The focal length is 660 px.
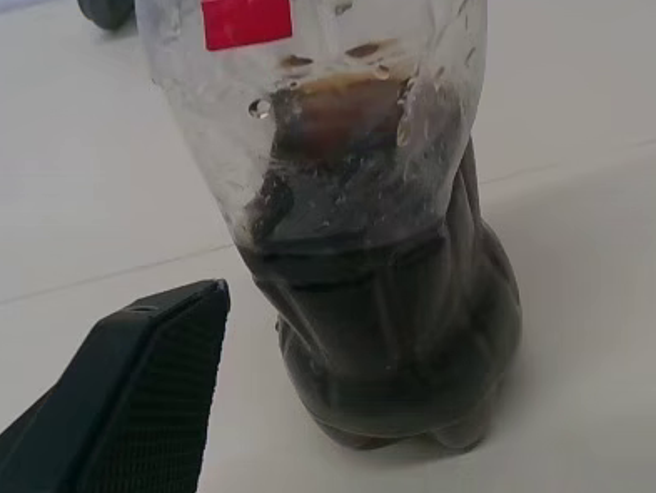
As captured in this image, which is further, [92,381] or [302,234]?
[302,234]

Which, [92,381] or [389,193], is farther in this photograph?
[389,193]

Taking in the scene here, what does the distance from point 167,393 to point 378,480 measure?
93 millimetres

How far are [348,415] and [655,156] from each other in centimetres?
15.5

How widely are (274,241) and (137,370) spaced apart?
37 millimetres

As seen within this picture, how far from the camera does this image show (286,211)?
10.1cm

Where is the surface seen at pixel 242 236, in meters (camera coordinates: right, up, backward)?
(-0.013, 0.002, -0.108)

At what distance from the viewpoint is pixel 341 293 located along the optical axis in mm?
108

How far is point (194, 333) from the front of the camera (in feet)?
0.293

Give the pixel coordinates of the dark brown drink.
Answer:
[383,323]

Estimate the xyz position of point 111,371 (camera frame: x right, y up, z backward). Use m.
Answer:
(-0.022, -0.013, -0.071)

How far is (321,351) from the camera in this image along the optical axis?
127 mm

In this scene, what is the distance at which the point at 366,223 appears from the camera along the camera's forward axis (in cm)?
10.1

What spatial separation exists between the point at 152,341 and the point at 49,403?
1.2 cm

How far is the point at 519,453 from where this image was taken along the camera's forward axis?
0.152m

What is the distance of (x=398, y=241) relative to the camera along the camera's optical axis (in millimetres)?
104

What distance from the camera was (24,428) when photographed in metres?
0.068
